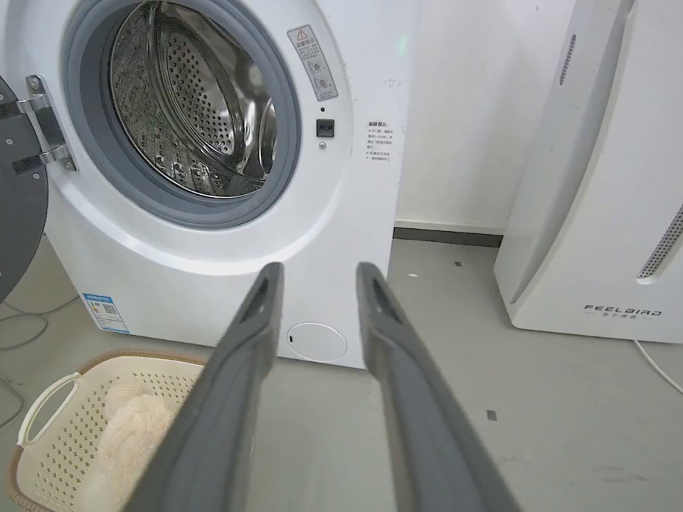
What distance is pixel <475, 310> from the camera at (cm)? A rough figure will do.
86 cm
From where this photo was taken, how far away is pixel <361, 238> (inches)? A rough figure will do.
20 in
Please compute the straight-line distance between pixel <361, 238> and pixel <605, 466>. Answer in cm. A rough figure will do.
54 cm
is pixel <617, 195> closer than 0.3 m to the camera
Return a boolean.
False
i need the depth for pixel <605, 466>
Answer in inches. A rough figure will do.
23 in
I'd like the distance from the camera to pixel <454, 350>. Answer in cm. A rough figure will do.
76 cm
